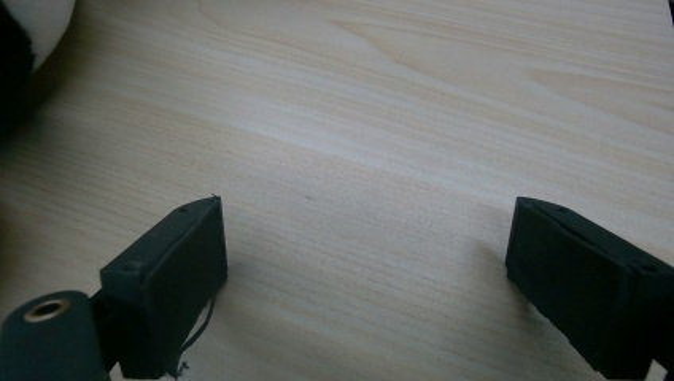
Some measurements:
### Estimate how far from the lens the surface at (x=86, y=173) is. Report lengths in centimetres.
11.8

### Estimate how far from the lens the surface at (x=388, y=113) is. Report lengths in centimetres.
13.1

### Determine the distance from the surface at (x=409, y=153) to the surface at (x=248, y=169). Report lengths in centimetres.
5.6

